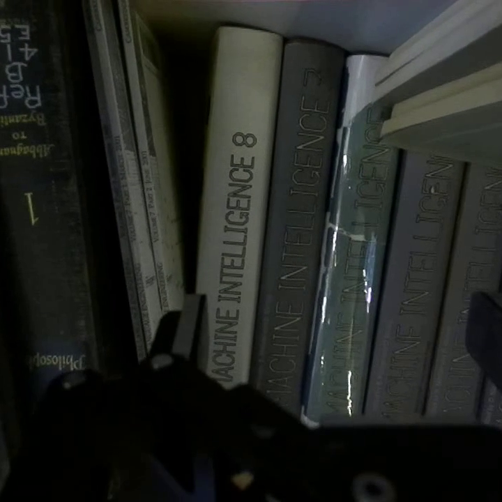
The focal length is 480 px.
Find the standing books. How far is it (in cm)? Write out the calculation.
Location: (413, 265)
Endpoints: (385, 284), (443, 293)
Size in pixels = sqrt((443 - 385)^2 + (293 - 284)^2) = 59 px
Physical size: about 4.1 cm
Depth = focal length * physical size / size in pixels = 480 * 4.1 / 59 = 33.4 cm
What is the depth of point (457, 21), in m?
0.19
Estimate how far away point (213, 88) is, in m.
0.30
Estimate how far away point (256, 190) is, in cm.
30.9
